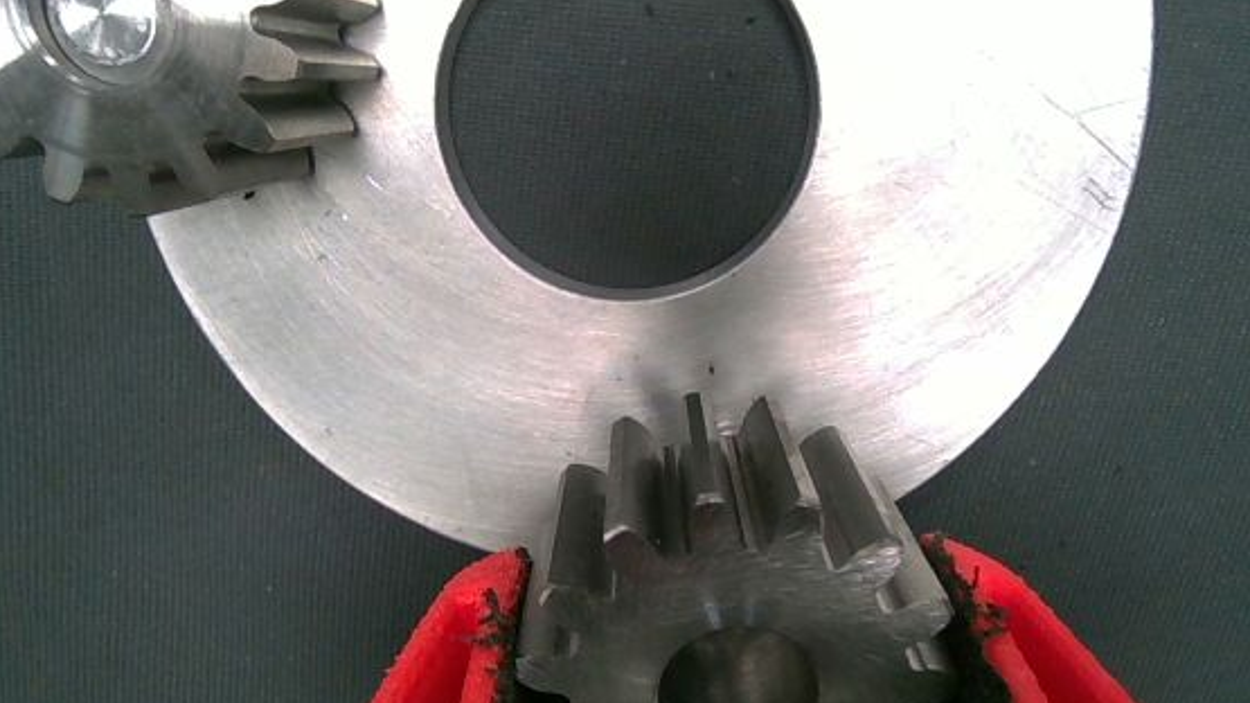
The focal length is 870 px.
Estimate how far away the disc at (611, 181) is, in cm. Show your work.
True span ≈ 11.3 cm
Endpoints: (305, 181), (1129, 181)
Span in pixels = 1129 - 305 = 824 px
Depth = focal length × true span / span in pixels = 870 × 11.3 / 824 = 11.9 cm
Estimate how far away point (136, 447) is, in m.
0.136
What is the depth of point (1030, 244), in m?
0.121
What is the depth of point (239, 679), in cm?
15.1
